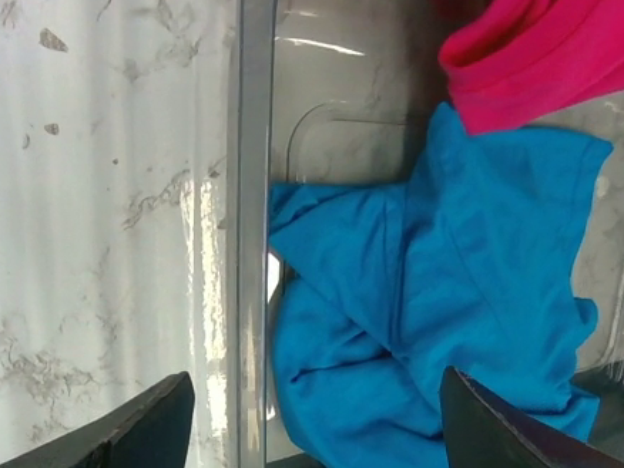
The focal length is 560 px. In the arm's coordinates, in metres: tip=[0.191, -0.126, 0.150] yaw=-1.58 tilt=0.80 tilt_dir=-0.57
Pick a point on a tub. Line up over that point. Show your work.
Tub: pixel (244, 326)
Where the gripper would land: (237, 334)
Gap right in the image ≈ 0.003 m
Gap up in the image ≈ 0.002 m
Image right, in the arm's axes = (cos(yaw), sin(yaw)) = (cos(-1.58), sin(-1.58)) = (-0.009, -1.000)
Image up, in the arm's axes = (-sin(yaw), cos(yaw)) = (1.000, -0.009)
Move = gap right × image right + gap up × image up = 0.003 × (-0.009, -1.000) + 0.002 × (1.000, -0.009) = (0.002, -0.003) m
Target = tip + move = (0.191, -0.126) + (0.002, -0.003) = (0.193, -0.129) m
Distance to move = √(0.002² + (-0.003)²) = 0.004 m
Lined up before the move (within 0.02 m)? 0.004 < 0.02, so yes
